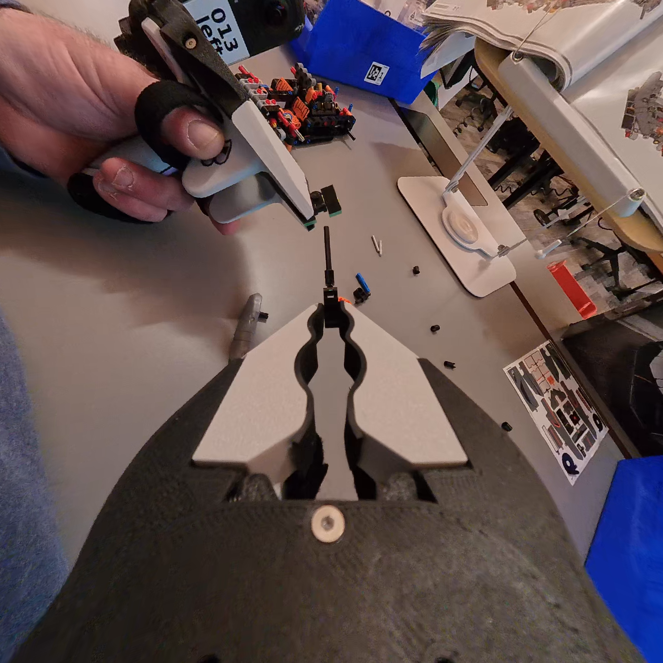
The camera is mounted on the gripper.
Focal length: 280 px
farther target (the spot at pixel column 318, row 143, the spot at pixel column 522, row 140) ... spot at pixel column 522, row 140
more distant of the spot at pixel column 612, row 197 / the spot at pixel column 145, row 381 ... spot at pixel column 612, row 197
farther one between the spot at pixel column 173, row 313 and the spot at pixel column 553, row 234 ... spot at pixel column 553, row 234
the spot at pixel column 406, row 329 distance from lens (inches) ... 12.3
